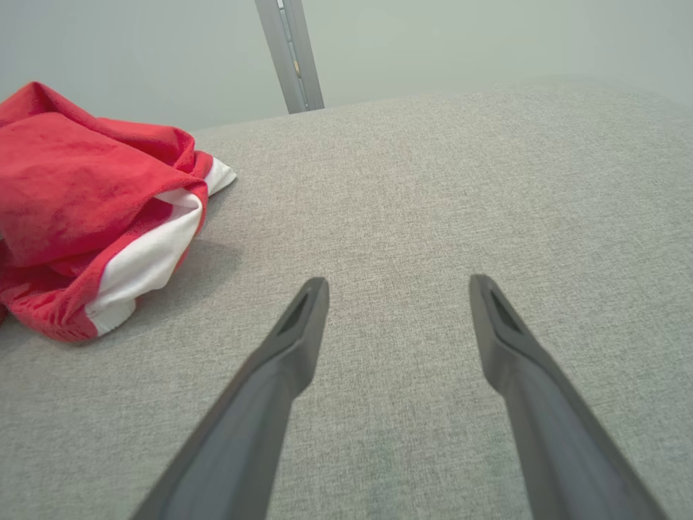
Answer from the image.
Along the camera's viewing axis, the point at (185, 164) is 25.6 centimeters out.
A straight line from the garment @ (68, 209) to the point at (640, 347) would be 28.9 centimeters long.
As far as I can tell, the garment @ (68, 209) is 19.4 centimeters from the camera.
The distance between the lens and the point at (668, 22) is 63.5 centimeters.
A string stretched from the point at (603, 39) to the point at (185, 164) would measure 84.2 centimeters.
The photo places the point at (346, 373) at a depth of 17.2 centimeters.
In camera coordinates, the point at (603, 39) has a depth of 65.7 centimeters.
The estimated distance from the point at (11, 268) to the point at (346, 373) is 20.7 centimeters.
